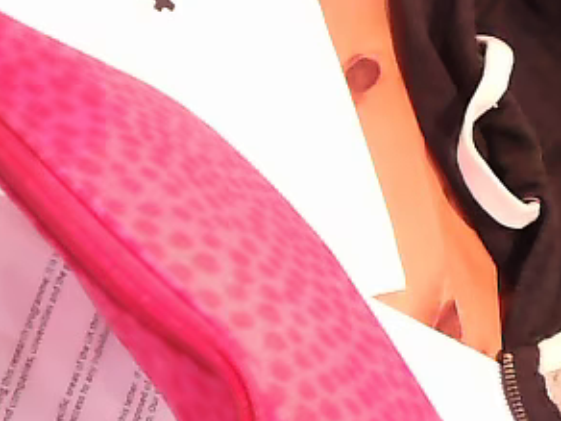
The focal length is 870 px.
Camera-to-spot at x=72, y=279 range in cm? Reply in plain English.
Answer:
The spot at x=72, y=279 appears at a camera distance of 30.4 cm.
Do you think the spot at x=381, y=102 or the spot at x=54, y=268 is closer to the camera? Reply in plain English.
Answer:
Comparing the spot at x=381, y=102 and the spot at x=54, y=268, the smaller distance from the camera belongs to the spot at x=54, y=268.
How far off is the spot at x=54, y=268 from the spot at x=72, y=279 in cm? Reply in plain English.
Answer:
The distance separating the spot at x=72, y=279 and the spot at x=54, y=268 is roughly 0.7 cm.
Please report the distance between the lens and the spot at x=346, y=33. Answer in cm. Reply in plain English.
Answer:
The spot at x=346, y=33 is at a depth of 42.0 cm.
If you stretched a string from the spot at x=271, y=123 straight to the spot at x=346, y=33, how long would it be in cm? Reply in plain English.
Answer:
Going straight from the spot at x=271, y=123 to the spot at x=346, y=33 covers 7.2 cm.
Where along the depth axis is the spot at x=521, y=145, counting from the camera in cm? Reply in plain English.
Answer:
The range from the camera to the spot at x=521, y=145 is 41.2 cm.
Along the viewing direction, how far away is the spot at x=271, y=123 in cm? Reply in plain English.
Answer:
Looking through the camera, the spot at x=271, y=123 is about 37.7 cm away.
Compute the norm of the vector from the spot at x=521, y=145 to the spot at x=381, y=102. Answer in cm. Reply in plain English.
Answer:
Taking depth into account, the spot at x=521, y=145 and the spot at x=381, y=102 are 6.7 cm apart.
